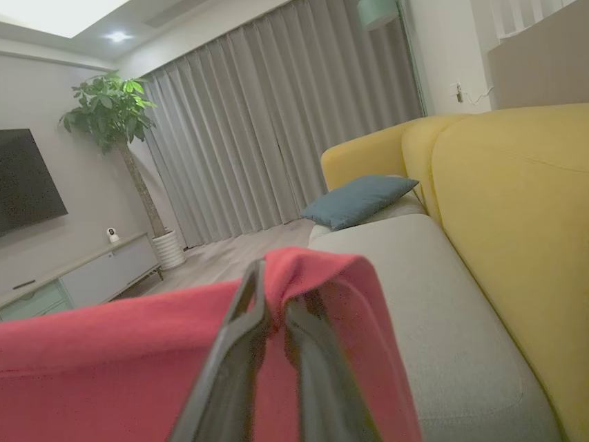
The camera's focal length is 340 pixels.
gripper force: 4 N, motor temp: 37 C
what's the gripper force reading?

4 N

Tell me if pixel (21, 278) is farther away than pixel (155, 46). (yes/no)

no

Tell me the distance from the camera to the blue cushion near (360, 199). Tell me briefly.

It's roughly 5.4 feet from the lens.

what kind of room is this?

a living room

From this vantage point, how far off is pixel (554, 309)? Tell me briefly.

That's 1.5 feet.

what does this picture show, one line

A gripper holding up a red-pink cloth next to a yellow and grey sofa in a room with grey curtains and a potted plant.

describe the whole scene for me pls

The gripper is pinching a piece of red-pink fabric in front of a sofa with a yellow back and grey seat, with a blue cushion on it. Behind that are long grey curtains and a tall potted plant. On the left there's a dark wall-mounted screen above a low cabinet.

